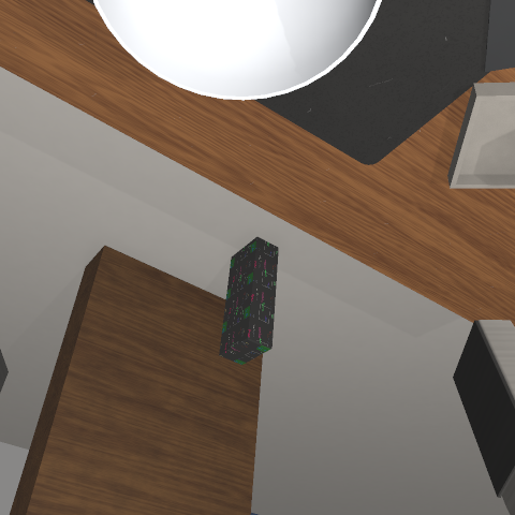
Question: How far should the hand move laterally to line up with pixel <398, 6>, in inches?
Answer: right 4.8

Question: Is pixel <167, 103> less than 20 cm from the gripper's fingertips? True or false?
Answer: False.

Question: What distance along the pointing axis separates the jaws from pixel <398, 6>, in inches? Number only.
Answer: 14.8

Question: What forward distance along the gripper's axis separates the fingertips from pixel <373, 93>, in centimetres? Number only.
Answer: 39.7

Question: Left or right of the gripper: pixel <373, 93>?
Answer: right

